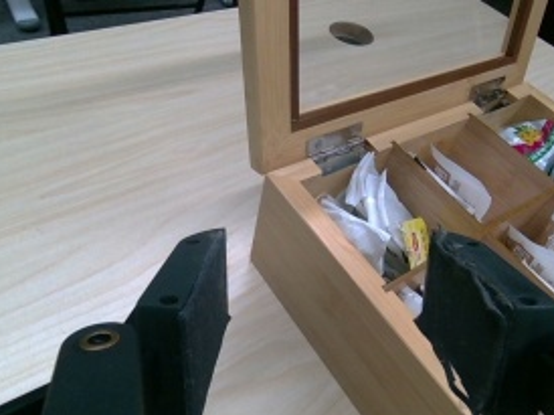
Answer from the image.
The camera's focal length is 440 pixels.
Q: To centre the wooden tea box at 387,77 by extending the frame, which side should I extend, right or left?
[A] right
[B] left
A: A
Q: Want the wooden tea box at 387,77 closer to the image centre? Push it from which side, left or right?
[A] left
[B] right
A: B
